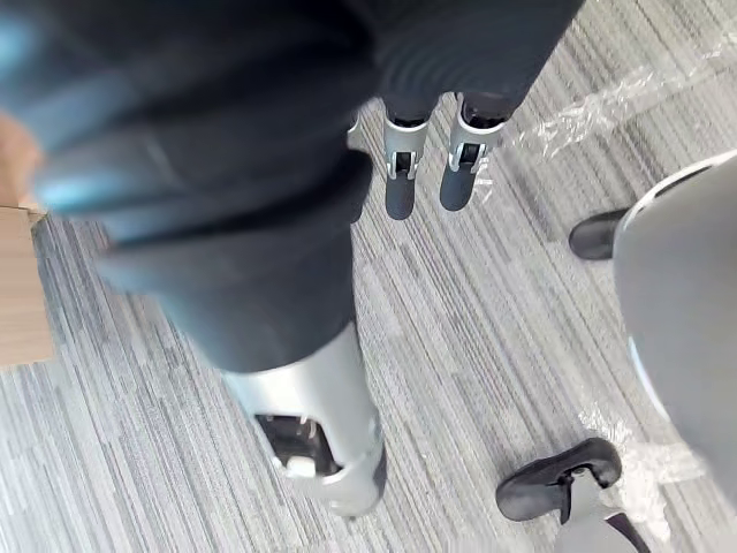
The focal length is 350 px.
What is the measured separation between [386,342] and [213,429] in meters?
0.50

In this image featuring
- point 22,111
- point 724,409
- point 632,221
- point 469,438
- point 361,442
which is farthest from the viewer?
point 469,438

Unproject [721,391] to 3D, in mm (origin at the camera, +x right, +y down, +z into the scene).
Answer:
(126, 35, 118)

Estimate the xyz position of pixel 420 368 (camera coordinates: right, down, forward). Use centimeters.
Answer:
(11.1, 14.0, 61.8)

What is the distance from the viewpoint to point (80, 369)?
104.9 cm

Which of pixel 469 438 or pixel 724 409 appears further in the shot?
pixel 469 438

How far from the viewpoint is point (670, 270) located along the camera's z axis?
134mm

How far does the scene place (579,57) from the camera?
501 mm

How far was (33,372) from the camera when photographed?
1.17 meters

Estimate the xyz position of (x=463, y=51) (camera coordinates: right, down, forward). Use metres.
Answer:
(0.020, -0.045, 0.066)

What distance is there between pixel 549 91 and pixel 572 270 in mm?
268

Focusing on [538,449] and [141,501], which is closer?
[538,449]

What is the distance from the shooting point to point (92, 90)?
37 millimetres

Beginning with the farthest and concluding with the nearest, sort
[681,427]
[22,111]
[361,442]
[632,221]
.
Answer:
[632,221] → [681,427] → [361,442] → [22,111]

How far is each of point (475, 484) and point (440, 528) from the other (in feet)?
0.36

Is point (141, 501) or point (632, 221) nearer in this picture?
point (632, 221)

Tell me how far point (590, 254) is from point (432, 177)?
0.872 feet

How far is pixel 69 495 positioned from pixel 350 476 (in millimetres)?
1543

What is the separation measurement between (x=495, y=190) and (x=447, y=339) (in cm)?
25.5

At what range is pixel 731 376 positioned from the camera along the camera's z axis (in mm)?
114

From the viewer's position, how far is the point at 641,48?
472 mm

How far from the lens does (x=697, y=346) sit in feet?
0.41

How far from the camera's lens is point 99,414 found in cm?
102.2
